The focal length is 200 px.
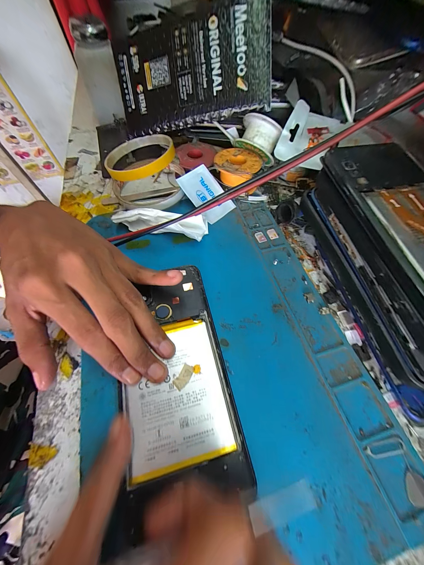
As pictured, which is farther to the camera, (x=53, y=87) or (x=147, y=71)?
(x=53, y=87)

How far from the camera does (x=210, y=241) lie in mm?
208

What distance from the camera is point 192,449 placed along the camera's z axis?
0.395 feet

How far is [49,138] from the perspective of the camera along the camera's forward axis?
1.092m

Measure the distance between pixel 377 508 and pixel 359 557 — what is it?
24 mm

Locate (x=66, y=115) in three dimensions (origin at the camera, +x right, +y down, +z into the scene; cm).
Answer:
(-73.9, -84.9, 102.9)

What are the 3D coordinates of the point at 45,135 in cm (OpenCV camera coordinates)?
(-89.4, -78.8, 108.4)

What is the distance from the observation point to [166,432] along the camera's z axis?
0.124 m

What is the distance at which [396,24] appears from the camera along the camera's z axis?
0.214m

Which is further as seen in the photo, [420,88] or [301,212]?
[301,212]

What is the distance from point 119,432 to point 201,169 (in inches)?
9.59

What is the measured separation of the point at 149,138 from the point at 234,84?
0.380 feet

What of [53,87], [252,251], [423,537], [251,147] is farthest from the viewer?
[53,87]

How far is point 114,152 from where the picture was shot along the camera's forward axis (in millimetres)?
252

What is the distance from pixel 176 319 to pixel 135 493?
0.101 metres

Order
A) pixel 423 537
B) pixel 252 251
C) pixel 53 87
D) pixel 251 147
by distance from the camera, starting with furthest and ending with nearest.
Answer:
1. pixel 53 87
2. pixel 251 147
3. pixel 252 251
4. pixel 423 537

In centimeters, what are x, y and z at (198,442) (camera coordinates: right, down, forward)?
(-0.8, 9.7, 12.2)

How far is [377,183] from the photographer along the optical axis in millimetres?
144

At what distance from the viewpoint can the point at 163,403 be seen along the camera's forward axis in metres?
0.132

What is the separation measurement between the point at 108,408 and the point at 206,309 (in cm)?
9.5

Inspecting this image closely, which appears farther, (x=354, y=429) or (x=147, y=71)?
(x=147, y=71)

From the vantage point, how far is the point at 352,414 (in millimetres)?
137

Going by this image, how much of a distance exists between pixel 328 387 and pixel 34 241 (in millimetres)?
223
